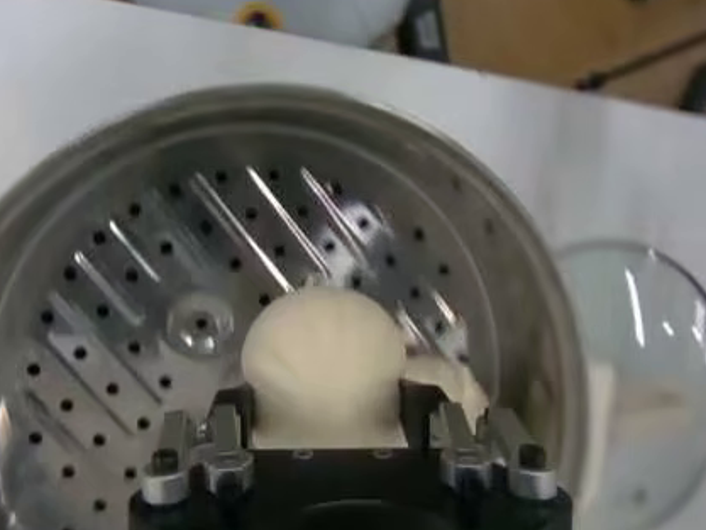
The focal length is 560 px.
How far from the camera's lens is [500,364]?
331 mm

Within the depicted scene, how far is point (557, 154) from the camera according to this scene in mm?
512

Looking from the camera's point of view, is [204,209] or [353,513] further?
[204,209]

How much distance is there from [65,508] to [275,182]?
203 mm

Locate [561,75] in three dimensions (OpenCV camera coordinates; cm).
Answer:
(47.5, -43.5, 132.5)

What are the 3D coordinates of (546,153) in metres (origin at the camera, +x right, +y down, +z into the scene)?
(0.169, -0.099, 0.509)

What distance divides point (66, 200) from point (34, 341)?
7.3 centimetres

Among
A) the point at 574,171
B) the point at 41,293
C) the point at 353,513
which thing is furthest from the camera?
the point at 574,171

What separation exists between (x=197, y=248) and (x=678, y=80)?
143.3 centimetres

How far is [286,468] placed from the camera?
0.157 m

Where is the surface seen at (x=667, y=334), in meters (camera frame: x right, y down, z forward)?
(0.296, 0.066, 0.551)

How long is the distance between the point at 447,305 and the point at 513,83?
0.856 ft

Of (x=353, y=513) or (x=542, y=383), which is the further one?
(x=542, y=383)

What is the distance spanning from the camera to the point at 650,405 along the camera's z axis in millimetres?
478

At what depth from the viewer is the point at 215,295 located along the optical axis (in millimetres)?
288

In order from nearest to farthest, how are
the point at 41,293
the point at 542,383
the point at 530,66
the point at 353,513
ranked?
the point at 353,513 → the point at 41,293 → the point at 542,383 → the point at 530,66

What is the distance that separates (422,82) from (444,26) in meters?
0.789

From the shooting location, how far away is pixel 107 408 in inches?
10.96

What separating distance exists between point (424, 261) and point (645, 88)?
1273 millimetres

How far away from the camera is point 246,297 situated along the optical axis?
0.293 meters

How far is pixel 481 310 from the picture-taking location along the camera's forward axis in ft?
1.085

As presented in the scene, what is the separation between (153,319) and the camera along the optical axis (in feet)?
0.920

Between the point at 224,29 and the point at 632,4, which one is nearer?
the point at 224,29
